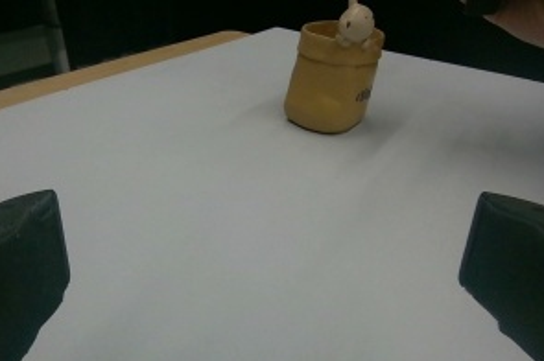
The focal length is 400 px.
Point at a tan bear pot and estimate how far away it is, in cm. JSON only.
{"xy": [334, 69], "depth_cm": 32.6}
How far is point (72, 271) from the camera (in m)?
0.216
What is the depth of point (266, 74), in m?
0.497
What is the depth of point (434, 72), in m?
0.534
